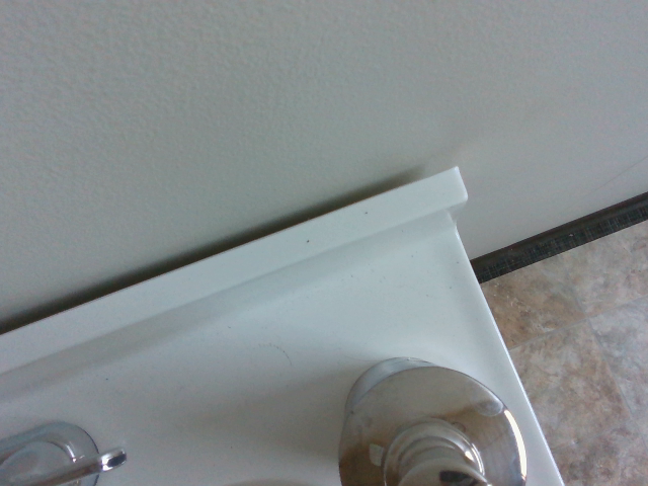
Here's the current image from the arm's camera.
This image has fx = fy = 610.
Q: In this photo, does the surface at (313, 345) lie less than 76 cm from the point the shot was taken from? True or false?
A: true
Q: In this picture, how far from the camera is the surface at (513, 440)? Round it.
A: The estimated depth of the surface at (513, 440) from the camera is 21 cm.
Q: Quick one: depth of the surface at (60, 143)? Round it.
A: From where the picture was taken, the surface at (60, 143) is about 17 cm away.
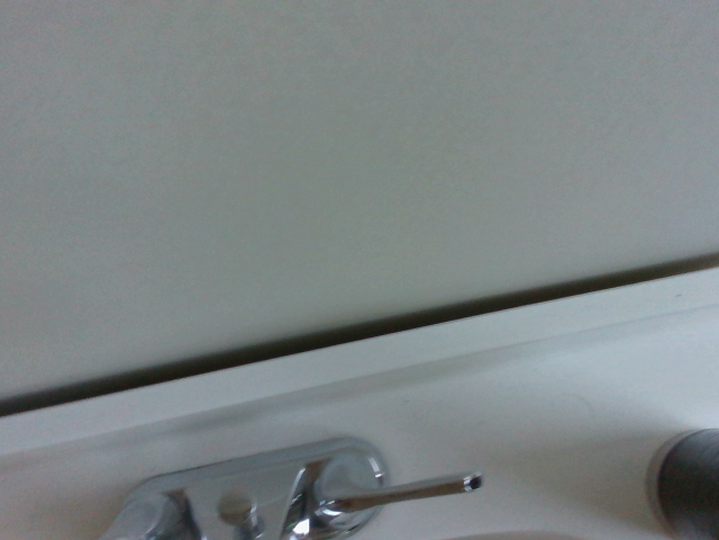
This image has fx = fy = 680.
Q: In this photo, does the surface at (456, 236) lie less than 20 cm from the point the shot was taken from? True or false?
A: false
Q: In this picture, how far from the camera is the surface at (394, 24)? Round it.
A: The estimated depth of the surface at (394, 24) from the camera is 26 cm.
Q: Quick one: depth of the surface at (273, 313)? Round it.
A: From where the picture was taken, the surface at (273, 313) is about 34 cm away.
